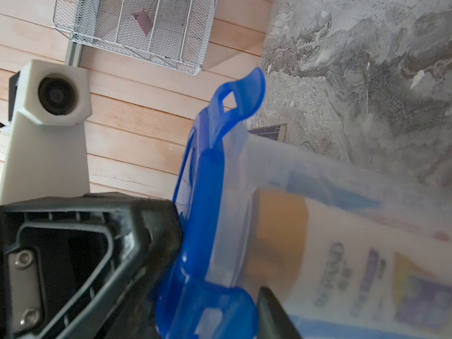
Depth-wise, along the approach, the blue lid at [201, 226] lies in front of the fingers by 5 mm.
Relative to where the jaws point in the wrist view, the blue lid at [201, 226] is 27 mm up.
